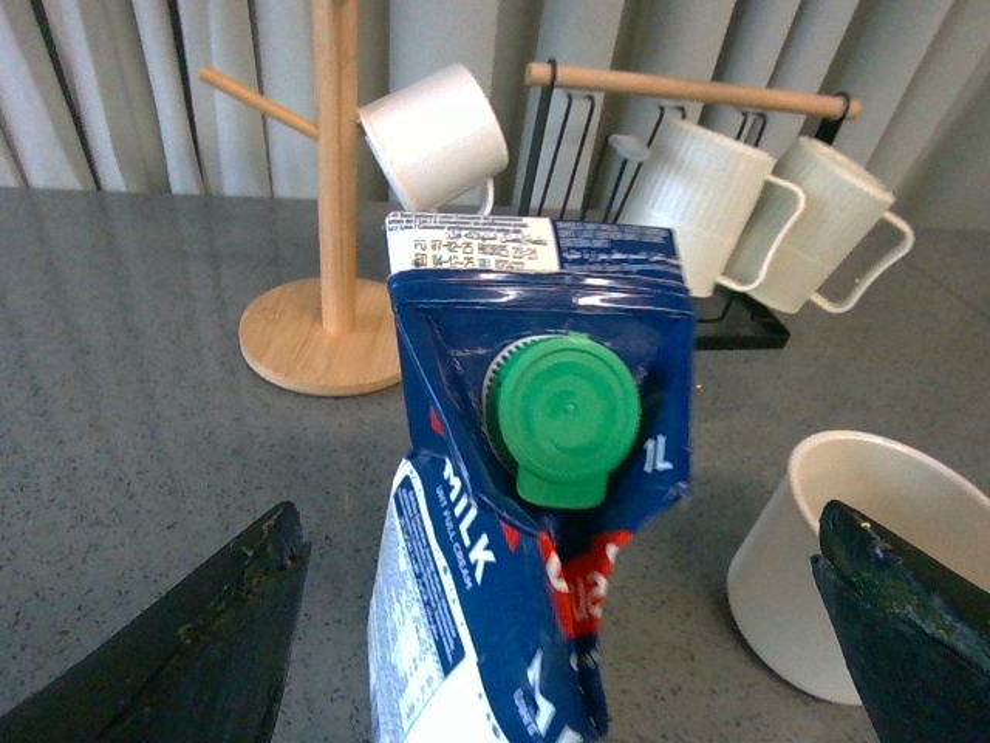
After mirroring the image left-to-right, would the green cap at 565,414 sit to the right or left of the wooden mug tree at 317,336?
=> left
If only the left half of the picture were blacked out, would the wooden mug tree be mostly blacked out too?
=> yes
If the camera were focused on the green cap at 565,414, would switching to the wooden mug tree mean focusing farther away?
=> yes
